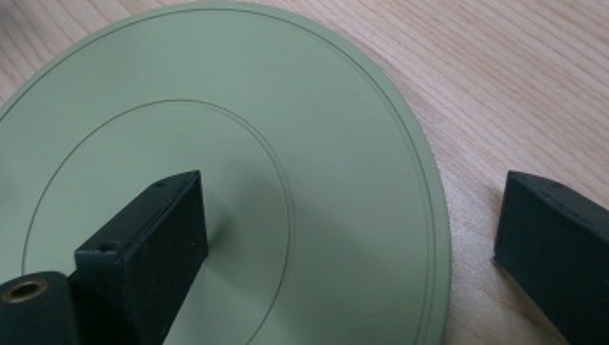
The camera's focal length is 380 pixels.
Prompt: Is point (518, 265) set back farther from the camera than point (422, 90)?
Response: No.

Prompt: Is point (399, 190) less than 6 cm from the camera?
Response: No.

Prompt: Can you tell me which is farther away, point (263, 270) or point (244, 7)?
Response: Point (244, 7).

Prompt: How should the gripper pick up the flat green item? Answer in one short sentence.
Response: Grip it by the outer edge and keep it level while lifting.

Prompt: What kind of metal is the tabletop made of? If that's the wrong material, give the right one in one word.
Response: Wood

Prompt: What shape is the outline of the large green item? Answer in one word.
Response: Round

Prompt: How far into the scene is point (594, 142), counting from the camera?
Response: About 10.2 cm.

